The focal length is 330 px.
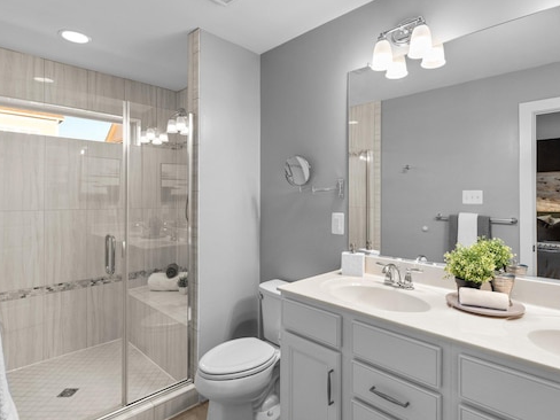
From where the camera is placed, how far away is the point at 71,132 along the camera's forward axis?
2034 millimetres

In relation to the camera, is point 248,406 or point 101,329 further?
point 101,329

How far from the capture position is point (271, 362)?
1.83 m

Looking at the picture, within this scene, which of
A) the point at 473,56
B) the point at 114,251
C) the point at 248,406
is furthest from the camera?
the point at 114,251

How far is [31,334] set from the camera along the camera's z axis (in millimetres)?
2207

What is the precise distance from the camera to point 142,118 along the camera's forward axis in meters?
2.14

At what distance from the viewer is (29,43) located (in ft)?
7.30

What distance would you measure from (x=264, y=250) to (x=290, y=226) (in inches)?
13.0

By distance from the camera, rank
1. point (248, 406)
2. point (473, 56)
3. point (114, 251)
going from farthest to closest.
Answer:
point (114, 251)
point (248, 406)
point (473, 56)

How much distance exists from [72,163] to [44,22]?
880mm

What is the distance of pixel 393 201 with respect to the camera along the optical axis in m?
1.77

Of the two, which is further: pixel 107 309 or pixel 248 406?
pixel 107 309

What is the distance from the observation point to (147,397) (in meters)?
2.06

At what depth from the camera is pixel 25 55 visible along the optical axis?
7.84ft

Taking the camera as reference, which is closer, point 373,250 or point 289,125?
point 373,250

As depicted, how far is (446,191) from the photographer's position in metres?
1.58

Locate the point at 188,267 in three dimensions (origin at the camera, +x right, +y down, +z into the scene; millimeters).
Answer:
(-604, 381, 2200)

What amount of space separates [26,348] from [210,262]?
51.5 inches

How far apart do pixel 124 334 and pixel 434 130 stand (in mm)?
2212

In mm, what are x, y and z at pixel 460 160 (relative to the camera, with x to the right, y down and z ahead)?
(840, -234, 1523)

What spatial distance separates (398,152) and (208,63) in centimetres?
136

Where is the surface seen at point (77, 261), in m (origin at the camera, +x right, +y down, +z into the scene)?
(-1.37, 0.34, 2.24)

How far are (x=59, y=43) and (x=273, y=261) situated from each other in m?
2.15
